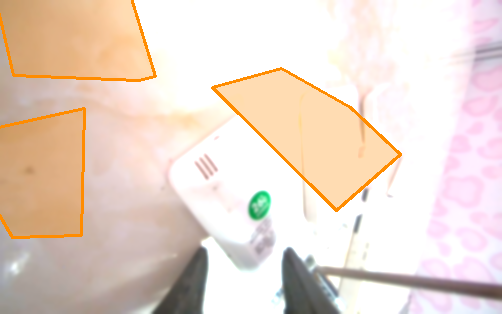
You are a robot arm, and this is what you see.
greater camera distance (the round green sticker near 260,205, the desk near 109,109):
The round green sticker
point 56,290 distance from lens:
6.5 centimetres
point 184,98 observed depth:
7.8 centimetres
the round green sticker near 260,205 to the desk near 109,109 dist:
7.5 centimetres
